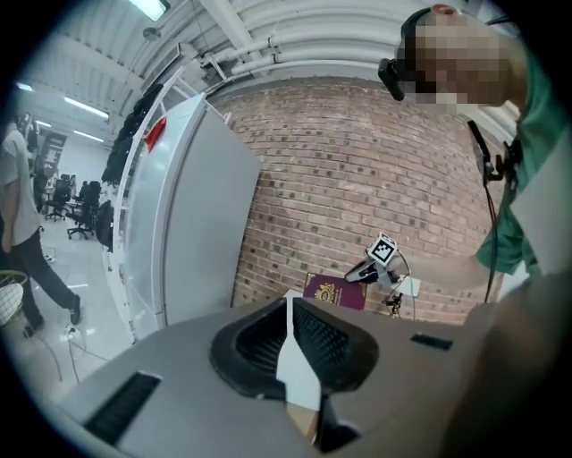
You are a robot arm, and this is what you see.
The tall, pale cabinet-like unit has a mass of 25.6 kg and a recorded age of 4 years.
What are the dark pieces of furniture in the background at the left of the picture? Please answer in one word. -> Chairs
How far apart, point to point, are the spot at [354, 282] and the red brick wall at [358, 178]? -> approx 23.9 in
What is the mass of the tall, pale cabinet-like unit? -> The mass of the unit is 25.6 kg.
Which sits further from the lens, the red brick wall at [358, 178] or the spot at [294, 108]? -> That would be the spot at [294, 108].
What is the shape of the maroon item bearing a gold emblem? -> The maroon item is rectangular.
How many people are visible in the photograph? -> Two people
